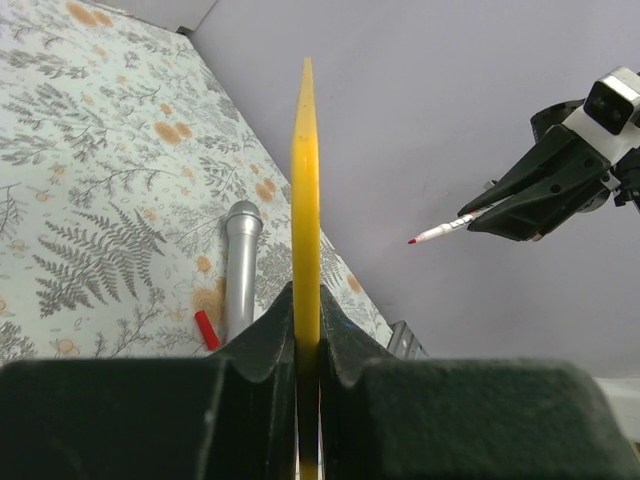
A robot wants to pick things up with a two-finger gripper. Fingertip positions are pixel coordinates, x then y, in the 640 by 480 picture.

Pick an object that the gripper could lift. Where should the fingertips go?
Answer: [[217, 228], [260, 249]]

